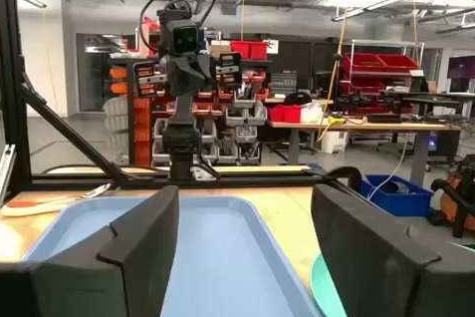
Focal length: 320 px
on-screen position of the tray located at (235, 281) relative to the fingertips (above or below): below
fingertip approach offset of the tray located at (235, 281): 9.0 inches
